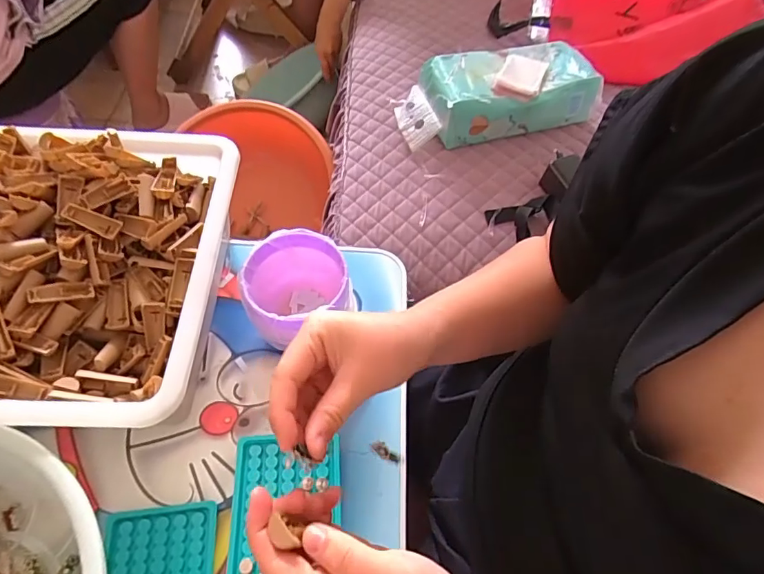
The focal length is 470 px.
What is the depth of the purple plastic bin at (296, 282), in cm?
52.2
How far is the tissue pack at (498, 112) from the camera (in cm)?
81.6
